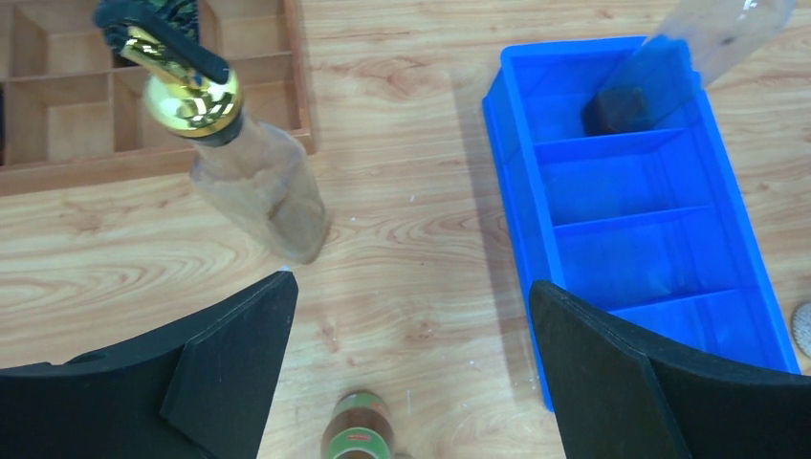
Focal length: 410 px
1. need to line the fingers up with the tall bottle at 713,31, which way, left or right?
Right.
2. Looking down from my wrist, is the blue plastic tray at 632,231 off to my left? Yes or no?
No.
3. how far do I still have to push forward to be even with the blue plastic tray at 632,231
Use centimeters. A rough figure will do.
That'd be 21 centimeters.
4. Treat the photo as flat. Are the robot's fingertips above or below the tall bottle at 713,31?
In the photo, the robot's fingertips are below the tall bottle at 713,31.
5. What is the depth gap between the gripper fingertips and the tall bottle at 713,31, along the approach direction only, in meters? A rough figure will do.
Still 0.22 meters.
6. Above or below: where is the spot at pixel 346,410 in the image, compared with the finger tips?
In the image, the spot at pixel 346,410 is below the finger tips.
